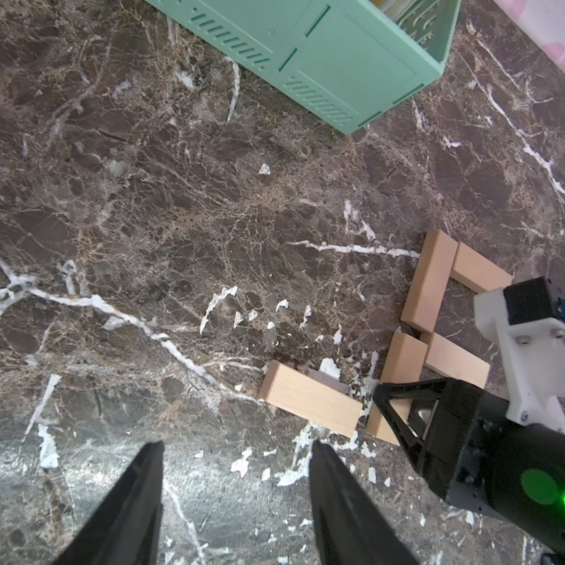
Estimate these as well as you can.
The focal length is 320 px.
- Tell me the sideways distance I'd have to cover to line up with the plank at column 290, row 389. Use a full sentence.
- The side offset from the fingertips to the plank at column 290, row 389 works out to 40mm to the right.
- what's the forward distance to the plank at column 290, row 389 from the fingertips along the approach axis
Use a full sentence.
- The along-axis distance from the fingertips to the plank at column 290, row 389 works out to 120mm.
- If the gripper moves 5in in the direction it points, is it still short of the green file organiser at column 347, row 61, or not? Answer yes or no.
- yes
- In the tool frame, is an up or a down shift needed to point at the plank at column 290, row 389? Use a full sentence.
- In gripper coordinates, pointing straight at the plank at column 290, row 389 requires the gripper to move down.
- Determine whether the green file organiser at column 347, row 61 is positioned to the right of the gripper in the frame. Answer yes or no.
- yes
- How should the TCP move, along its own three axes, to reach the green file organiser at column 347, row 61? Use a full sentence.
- Using the gripper's own axes, the move from the fingertips to the green file organiser at column 347, row 61 is 73mm to the right, 115mm up and 189mm forward.
